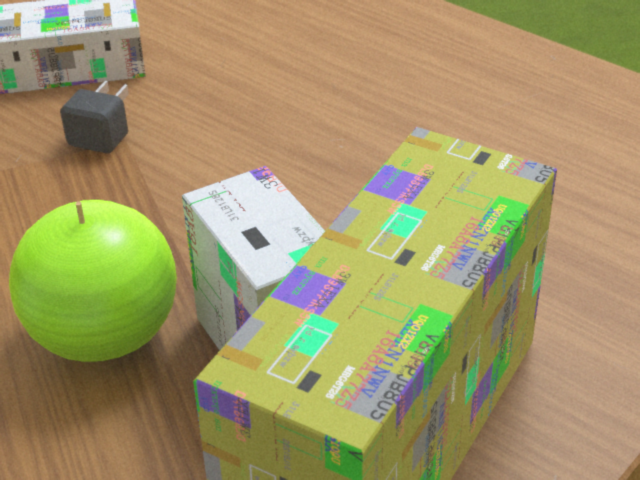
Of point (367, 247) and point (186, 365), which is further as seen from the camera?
point (186, 365)

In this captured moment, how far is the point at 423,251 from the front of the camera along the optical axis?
410mm

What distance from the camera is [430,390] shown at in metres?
0.385

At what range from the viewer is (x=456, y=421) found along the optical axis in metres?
0.431

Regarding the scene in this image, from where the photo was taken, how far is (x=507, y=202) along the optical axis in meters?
0.431

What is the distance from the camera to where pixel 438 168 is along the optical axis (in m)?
0.448

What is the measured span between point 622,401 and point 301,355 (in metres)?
0.180

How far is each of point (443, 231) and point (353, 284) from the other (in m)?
0.044

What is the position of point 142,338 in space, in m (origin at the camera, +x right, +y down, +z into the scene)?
(-0.077, 0.042, 0.488)

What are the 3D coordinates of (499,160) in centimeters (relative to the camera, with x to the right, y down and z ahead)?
(7.2, -3.2, 45.1)

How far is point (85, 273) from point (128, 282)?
0.018 metres

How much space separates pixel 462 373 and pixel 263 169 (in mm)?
134

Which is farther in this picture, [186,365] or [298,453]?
[186,365]

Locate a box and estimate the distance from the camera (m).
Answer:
(388, 325), 0.381 m

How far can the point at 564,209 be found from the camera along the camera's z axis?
58.5 cm

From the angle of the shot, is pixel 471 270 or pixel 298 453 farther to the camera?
pixel 471 270

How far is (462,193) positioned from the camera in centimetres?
43.5

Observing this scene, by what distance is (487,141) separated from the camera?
0.633m
